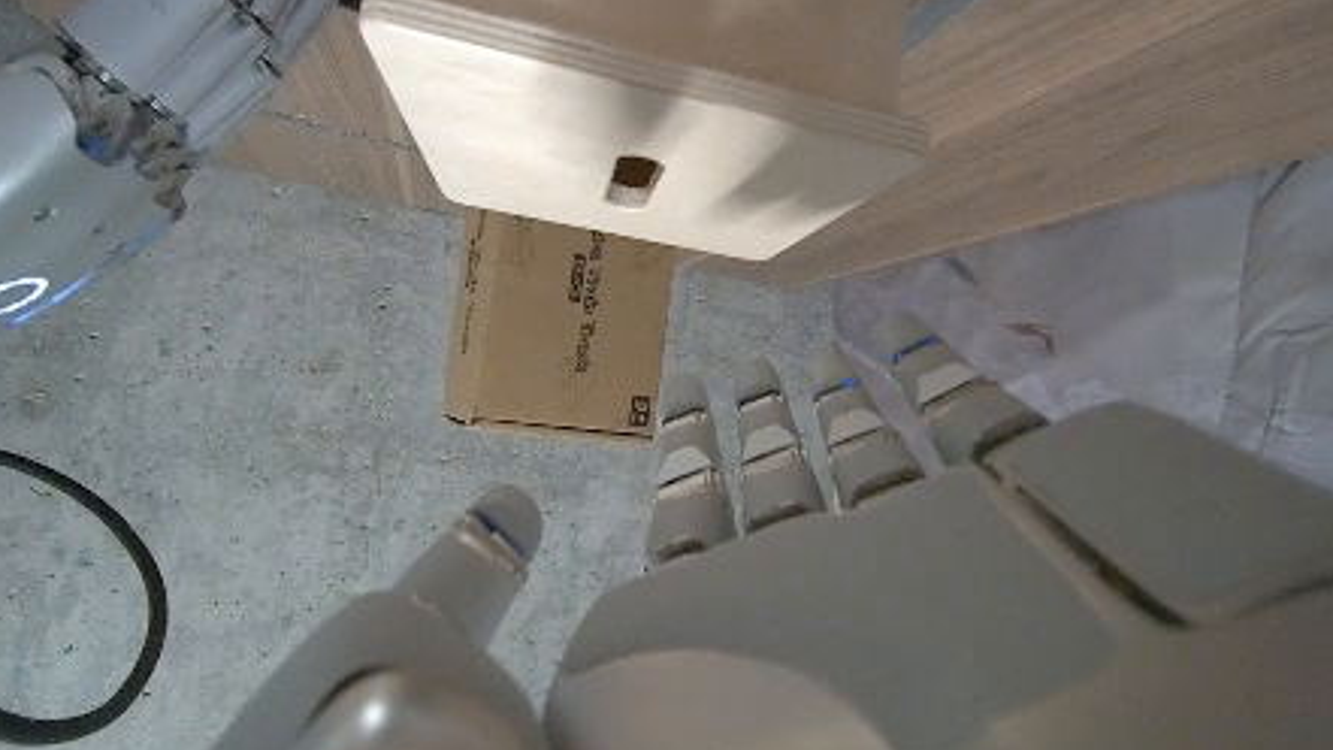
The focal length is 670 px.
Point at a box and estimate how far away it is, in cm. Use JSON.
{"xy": [563, 285], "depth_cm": 47.2}
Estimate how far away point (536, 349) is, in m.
0.46
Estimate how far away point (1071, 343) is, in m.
0.52
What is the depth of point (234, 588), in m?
0.72
